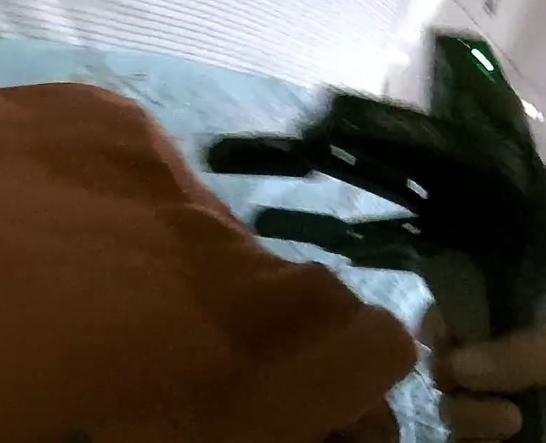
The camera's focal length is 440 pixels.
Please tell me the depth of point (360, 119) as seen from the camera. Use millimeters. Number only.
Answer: 143
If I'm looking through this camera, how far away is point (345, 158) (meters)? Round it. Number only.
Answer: 0.16
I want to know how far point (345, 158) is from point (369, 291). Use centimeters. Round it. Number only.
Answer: 16
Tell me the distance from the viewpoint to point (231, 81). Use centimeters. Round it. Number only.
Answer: 53
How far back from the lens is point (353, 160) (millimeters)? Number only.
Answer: 162
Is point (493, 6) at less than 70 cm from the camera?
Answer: no
